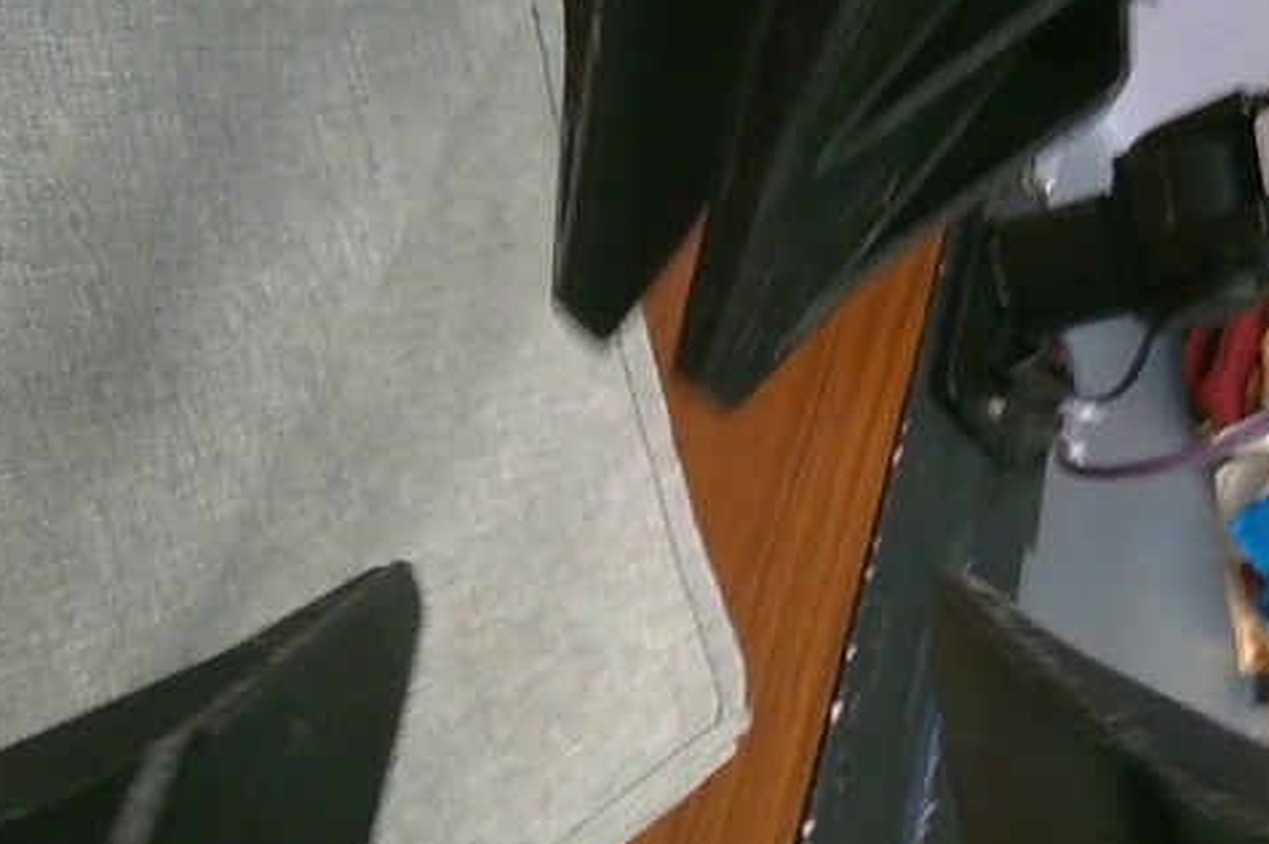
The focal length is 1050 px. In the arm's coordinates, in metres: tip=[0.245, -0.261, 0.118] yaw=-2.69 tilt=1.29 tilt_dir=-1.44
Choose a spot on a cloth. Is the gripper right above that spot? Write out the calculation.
Cloth: pixel (215, 345)
Going straight down, the gripper lands at: (296, 643)
Error right in the picture ≈ -0.027 m
Error up in the picture ≈ 0.057 m
Picture right, in the arm's axes = (cos(yaw), sin(yaw)) = (cos(-2.69), sin(-2.69)) = (-0.900, -0.436)
Picture up, in the arm's axes = (-sin(yaw), cos(yaw)) = (0.436, -0.900)
Move = error right × picture right + error up × picture up = -0.027 × (-0.900, -0.436) + 0.057 × (0.436, -0.900) = (0.049, -0.040) m
New position = tip + move = (0.245, -0.261) + (0.049, -0.040) = (0.294, -0.301) m
Length of the move = √(0.049² + (-0.040)²) = 0.063 m
Lined up (within 0.02 m)? 0.063 ≥ 0.02, so no
